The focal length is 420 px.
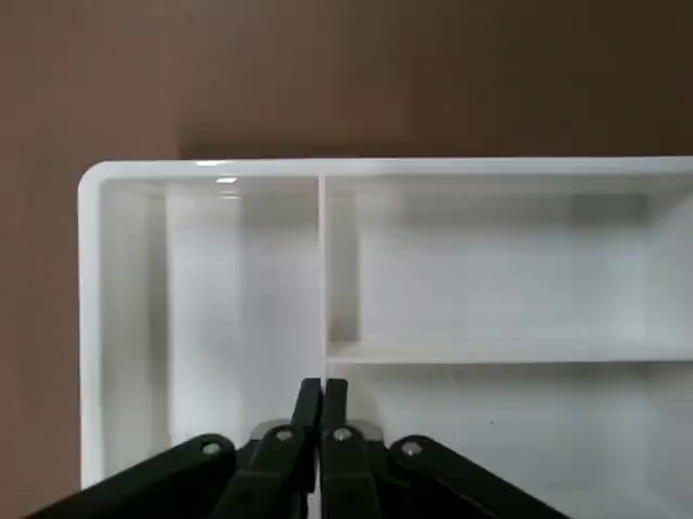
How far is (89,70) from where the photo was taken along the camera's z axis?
0.654ft

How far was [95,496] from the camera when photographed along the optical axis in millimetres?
85

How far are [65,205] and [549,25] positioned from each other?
0.814 feet

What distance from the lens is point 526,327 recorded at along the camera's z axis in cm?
19.0

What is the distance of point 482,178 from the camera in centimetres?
16.4

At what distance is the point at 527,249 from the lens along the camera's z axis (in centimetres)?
18.8

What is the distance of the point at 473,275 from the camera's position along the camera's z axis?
18.9cm

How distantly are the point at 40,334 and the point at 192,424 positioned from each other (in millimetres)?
97

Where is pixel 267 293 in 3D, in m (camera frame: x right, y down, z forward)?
(-0.036, 0.013, 0.191)

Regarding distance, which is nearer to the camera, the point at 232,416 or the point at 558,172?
the point at 558,172

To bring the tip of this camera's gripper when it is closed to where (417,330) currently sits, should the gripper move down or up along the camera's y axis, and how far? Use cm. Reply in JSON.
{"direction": "up", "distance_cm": 2.1}

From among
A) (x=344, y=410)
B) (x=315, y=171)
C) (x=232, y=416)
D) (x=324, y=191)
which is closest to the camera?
(x=344, y=410)

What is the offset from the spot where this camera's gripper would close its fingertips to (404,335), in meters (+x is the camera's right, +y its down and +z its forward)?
(0.034, -0.019, 0.036)

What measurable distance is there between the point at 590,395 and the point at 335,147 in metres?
0.163

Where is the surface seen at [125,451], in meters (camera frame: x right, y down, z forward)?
(-0.088, 0.073, 0.164)

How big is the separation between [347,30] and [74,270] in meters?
0.179

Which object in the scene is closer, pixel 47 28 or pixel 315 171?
pixel 315 171

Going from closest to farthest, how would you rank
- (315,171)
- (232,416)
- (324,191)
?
1. (315,171)
2. (324,191)
3. (232,416)

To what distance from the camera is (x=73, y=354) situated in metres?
0.216

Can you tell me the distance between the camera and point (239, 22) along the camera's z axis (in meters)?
0.196

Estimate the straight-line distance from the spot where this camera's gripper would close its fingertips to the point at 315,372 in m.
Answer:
0.038

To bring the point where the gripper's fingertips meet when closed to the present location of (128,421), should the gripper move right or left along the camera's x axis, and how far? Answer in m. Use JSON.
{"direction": "left", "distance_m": 0.079}

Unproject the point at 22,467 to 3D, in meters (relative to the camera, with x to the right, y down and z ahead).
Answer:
(-0.174, 0.108, 0.223)

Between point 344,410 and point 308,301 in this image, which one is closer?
point 344,410

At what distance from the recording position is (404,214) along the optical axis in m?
0.189

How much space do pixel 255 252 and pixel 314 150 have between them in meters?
0.057

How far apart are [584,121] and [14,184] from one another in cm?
27.8
